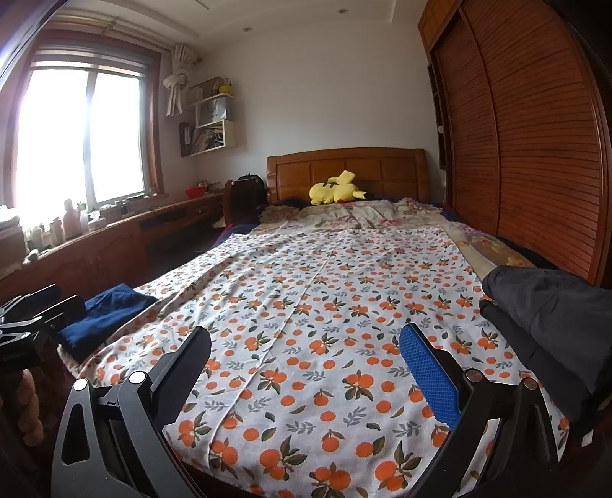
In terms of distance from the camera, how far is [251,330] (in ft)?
1.674

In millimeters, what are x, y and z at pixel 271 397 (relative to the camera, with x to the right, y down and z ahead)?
(-56, 211, 320)

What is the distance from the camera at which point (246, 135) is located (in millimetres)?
2123

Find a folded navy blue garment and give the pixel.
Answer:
(103, 318)

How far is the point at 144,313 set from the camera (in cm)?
54.6

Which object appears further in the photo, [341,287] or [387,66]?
[387,66]

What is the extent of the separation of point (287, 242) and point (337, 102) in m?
1.611

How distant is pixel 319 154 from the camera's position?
2.016 metres

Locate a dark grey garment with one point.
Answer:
(551, 305)

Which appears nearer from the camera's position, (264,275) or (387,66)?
(264,275)

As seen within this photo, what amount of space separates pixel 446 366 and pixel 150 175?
243.1 cm

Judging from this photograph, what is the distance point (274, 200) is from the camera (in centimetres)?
216.1

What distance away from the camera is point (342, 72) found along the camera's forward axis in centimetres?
171.4

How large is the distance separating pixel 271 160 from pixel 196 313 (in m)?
1.909

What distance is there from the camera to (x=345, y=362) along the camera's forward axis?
375 millimetres

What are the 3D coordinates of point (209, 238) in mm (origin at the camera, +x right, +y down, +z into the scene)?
(-759, -176, 1707)

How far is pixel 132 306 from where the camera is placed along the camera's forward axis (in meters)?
0.561

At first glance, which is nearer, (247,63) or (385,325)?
(385,325)

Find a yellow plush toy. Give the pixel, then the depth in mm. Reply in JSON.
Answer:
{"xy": [337, 189], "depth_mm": 1869}

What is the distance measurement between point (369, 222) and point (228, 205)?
0.939 metres
